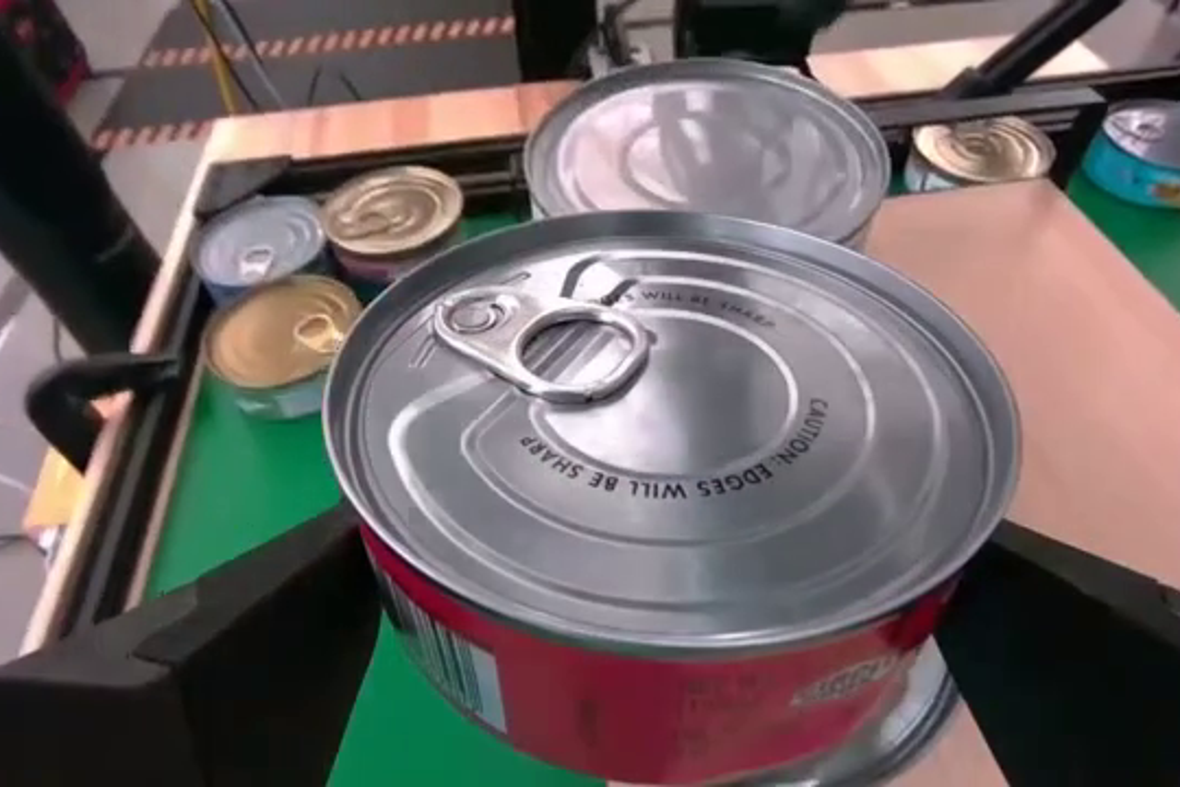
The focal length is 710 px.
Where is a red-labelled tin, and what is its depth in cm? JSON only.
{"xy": [671, 473], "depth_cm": 8.2}
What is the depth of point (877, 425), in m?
0.088
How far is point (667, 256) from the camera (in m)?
0.110
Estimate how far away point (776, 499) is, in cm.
8.0
